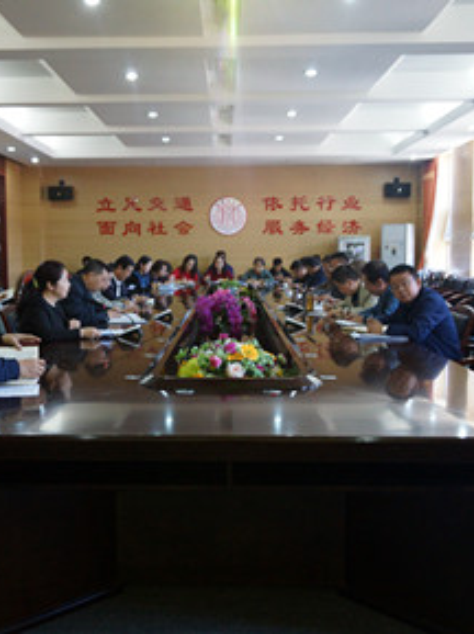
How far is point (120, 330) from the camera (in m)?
4.953
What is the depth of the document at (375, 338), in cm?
480.9
